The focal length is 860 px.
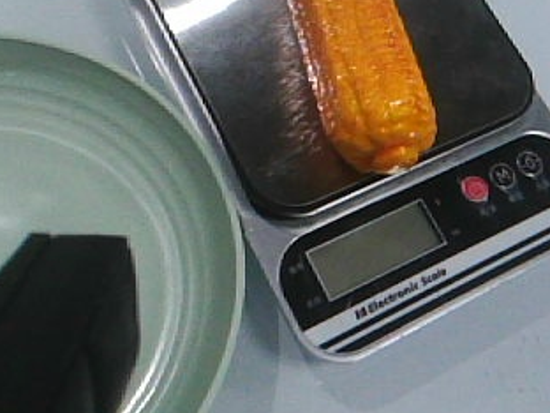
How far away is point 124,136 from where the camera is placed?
1.165 feet

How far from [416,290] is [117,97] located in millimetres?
141

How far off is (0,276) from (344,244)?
0.241 metres

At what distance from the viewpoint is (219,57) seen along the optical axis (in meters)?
0.344

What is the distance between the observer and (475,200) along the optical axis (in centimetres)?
35.1

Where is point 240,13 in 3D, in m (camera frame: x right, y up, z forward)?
(-0.014, 0.079, 0.353)

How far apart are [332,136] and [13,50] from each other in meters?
0.132

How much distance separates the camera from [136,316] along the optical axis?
0.383 feet

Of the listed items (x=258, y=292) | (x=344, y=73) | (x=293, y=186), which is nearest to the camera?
(x=344, y=73)

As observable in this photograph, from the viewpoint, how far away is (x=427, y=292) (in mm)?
336

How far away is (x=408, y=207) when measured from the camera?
34.7 cm

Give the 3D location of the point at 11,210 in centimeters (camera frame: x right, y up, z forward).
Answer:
(-10.0, -0.1, 34.5)

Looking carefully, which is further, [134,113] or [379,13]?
[134,113]

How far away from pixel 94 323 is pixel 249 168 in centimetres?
23.3

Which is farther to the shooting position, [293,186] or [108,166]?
[108,166]

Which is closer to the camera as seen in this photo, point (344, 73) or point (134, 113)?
point (344, 73)

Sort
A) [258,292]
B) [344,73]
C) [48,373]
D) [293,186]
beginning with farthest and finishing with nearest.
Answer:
[258,292]
[293,186]
[344,73]
[48,373]

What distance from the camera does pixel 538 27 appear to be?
41.6 cm

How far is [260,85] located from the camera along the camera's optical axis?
0.342m

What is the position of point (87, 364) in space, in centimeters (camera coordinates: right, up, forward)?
(-1.9, -1.6, 9.5)

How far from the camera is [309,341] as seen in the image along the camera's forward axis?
1.061 feet

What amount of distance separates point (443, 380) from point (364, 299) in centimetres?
5.0

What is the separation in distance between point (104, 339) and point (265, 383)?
244 mm
